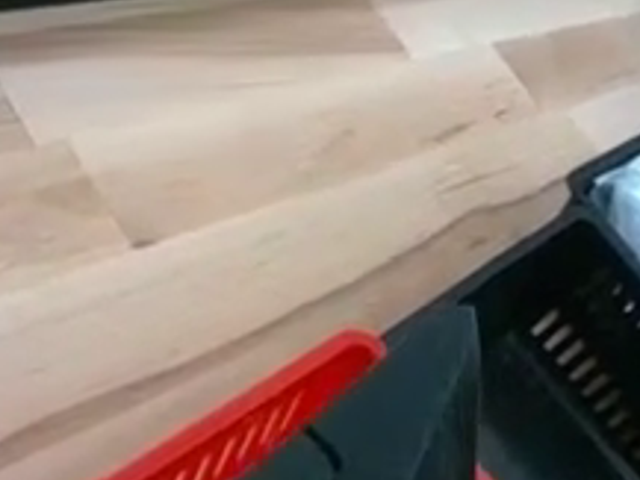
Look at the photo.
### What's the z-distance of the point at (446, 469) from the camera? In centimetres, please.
8.1 centimetres, roughly.

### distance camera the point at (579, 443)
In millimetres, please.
Looks like 324 millimetres.

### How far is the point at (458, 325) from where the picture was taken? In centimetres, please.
Looks like 10.2 centimetres.

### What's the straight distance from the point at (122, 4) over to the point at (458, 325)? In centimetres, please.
Straight line: 28.5 centimetres.

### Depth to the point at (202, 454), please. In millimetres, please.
The depth is 213 millimetres.

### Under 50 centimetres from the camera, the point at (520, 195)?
Yes

